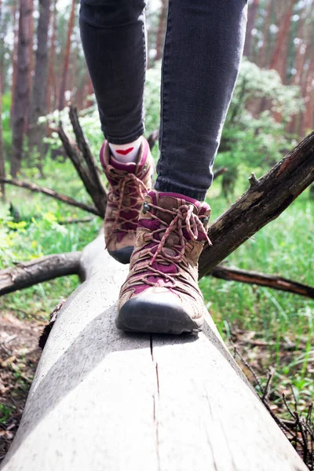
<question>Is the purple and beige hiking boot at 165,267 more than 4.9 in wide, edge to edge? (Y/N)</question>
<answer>N</answer>
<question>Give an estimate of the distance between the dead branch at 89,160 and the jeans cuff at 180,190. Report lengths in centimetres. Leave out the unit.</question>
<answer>70.9</answer>
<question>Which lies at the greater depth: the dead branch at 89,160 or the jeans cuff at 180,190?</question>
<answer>dead branch</answer>
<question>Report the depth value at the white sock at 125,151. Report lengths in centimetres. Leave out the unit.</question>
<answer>111.0</answer>
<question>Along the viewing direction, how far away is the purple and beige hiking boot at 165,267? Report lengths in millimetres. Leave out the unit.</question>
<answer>937</answer>
